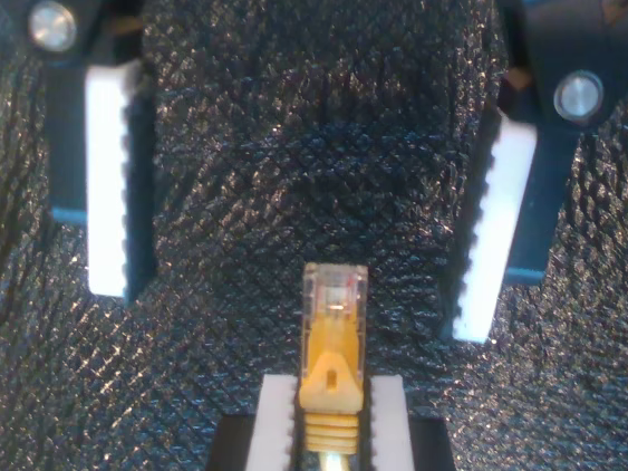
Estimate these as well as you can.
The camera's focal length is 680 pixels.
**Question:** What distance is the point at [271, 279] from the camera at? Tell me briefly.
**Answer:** The distance between the lens and the point at [271, 279] is 0.369 m.

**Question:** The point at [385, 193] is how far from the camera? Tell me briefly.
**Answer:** Along the camera's viewing axis, the point at [385, 193] is 0.360 m out.

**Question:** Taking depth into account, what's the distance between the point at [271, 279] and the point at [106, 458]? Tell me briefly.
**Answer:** distance from the point at [271, 279] to the point at [106, 458] is roughly 0.138 m

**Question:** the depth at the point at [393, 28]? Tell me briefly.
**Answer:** The z-distance from the camera to the point at [393, 28] is 0.359 m.

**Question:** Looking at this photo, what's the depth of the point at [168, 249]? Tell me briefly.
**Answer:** Measured from the camera, the point at [168, 249] is 0.380 m away.

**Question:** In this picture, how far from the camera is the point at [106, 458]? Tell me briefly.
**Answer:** The z-distance from the camera to the point at [106, 458] is 0.385 m.

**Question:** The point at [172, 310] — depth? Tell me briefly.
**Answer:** From where the picture was taken, the point at [172, 310] is about 0.379 m away.

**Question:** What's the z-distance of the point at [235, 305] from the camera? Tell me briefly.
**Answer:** Measured from the camera, the point at [235, 305] is 0.372 m away.

